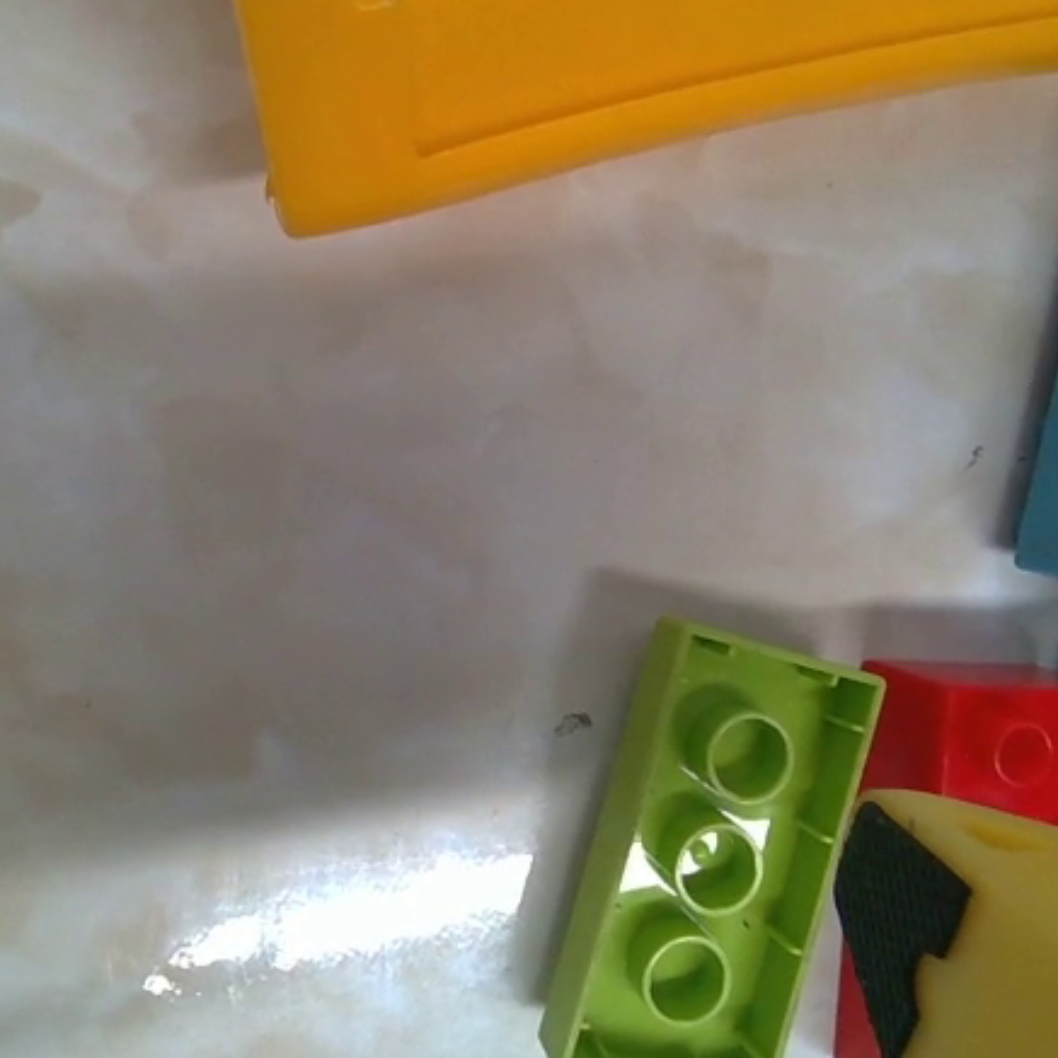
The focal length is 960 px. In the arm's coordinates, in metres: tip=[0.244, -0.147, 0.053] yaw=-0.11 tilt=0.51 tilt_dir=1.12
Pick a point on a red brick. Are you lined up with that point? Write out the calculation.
Red brick: pixel (1010, 749)
Where the gripper would land: (352, 731)
Gap right in the picture ~ 0.089 m
Gap up in the picture ~ -0.001 m
Picture right, in the arm's axes = (cos(yaw), sin(yaw)) = (cos(-0.11), sin(-0.11)) = (0.994, -0.110)
Picture up, in the arm's axes = (-sin(yaw), cos(yaw)) = (0.110, 0.994)
Move = gap right * picture right + gap up * picture up = 0.089 * (0.994, -0.110) + (-0.001) * (0.110, 0.994) = (0.088, -0.011) m
New position = tip + move = (0.244, -0.147) + (0.088, -0.011) = (0.332, -0.158) m
Length of the move = sqrt(0.088**2 + (-0.011)**2) = 0.089 m
Lined up (within 0.02 m)? 0.089 >= 0.02, so no
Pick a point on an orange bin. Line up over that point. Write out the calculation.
Orange bin: pixel (659, 42)
Where the gripper would land: (352, 731)
Gap right in the picture ~ 0.028 m
Gap up in the picture ~ 0.083 m
Picture right, in the arm's axes = (cos(yaw), sin(yaw)) = (cos(-0.11), sin(-0.11)) = (0.994, -0.110)
Picture up, in the arm's axes = (-sin(yaw), cos(yaw)) = (0.110, 0.994)
Move = gap right * picture right + gap up * picture up = 0.028 * (0.994, -0.110) + 0.083 * (0.110, 0.994) = (0.037, 0.079) m
New position = tip + move = (0.244, -0.147) + (0.037, 0.079) = (0.281, -0.068) m
Length of the move = sqrt(0.037**2 + 0.079**2) = 0.087 m
Lined up before moving (within 0.02 m)? 0.087 >= 0.02, so no
